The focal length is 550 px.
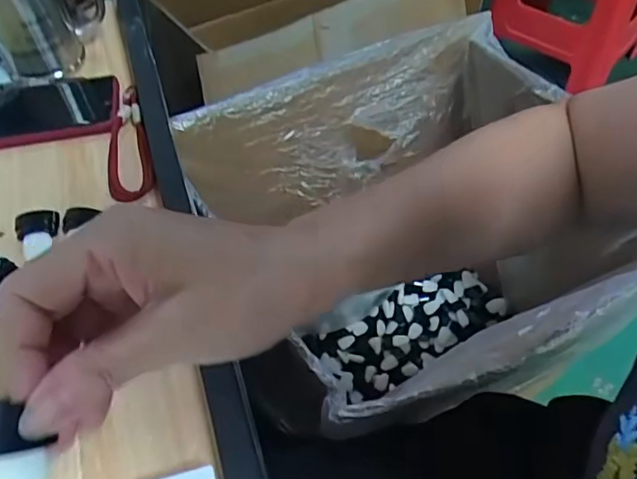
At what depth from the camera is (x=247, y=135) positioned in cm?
64.7

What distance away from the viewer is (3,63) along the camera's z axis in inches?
22.59

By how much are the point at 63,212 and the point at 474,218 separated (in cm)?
33.9

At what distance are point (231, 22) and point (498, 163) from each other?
1068mm

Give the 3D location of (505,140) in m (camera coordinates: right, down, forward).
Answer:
(0.112, -0.059, 0.327)

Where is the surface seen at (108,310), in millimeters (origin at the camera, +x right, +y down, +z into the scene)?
(-89, 30, 231)

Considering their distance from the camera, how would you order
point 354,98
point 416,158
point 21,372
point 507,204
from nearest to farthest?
point 21,372
point 507,204
point 354,98
point 416,158

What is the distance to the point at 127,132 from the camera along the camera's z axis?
524mm

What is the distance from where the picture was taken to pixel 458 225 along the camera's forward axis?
11.36 inches

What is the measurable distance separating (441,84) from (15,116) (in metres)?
0.528

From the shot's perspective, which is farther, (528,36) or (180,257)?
(528,36)

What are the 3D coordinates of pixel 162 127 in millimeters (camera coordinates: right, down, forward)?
(-145, -104, 508)

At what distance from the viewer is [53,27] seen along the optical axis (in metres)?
0.560

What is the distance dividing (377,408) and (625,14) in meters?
1.366

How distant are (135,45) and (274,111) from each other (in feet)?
0.546

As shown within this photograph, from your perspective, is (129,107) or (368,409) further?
(129,107)

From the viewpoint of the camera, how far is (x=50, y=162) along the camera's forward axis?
19.90 inches

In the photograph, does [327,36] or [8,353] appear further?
[327,36]

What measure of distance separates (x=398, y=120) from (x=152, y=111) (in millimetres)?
336

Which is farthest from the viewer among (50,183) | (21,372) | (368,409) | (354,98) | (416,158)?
(416,158)

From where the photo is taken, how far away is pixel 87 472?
13.36 inches

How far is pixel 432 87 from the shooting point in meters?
0.736

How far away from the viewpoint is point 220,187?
0.705m
